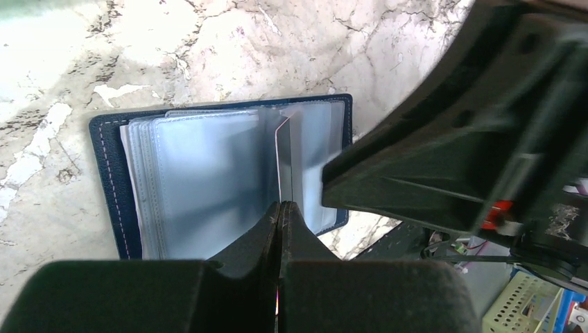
Operator: Work out whether the surface at (168, 50) or the surface at (483, 279) is the more distant one. Reply in plain English.
Robot: Looking at the surface at (168, 50) and the surface at (483, 279), the one further back is the surface at (483, 279).
Operator: Range to the surface at (214, 112) (meters)? Reply in plain English.
Robot: From the viewpoint of this photo, the surface at (214, 112) is 0.154 m away.
Operator: Depth estimate for the surface at (321, 96), please. Give it in meters. Reply in plain English.
Robot: Looking through the camera, the surface at (321, 96) is about 0.201 m away.
Operator: the depth at the surface at (367, 46) (meters)? Reply in plain English.
Robot: The depth at the surface at (367, 46) is 0.218 m.
Operator: Depth of the surface at (157, 126) from the viewer (meters)? Reply in plain English.
Robot: The estimated depth of the surface at (157, 126) from the camera is 0.136 m.
Operator: how far away is the surface at (457, 84) from the surface at (157, 126)
Give it in meters. Reply in plain English.
Robot: The actual distance between the surface at (157, 126) and the surface at (457, 84) is close to 0.142 m.
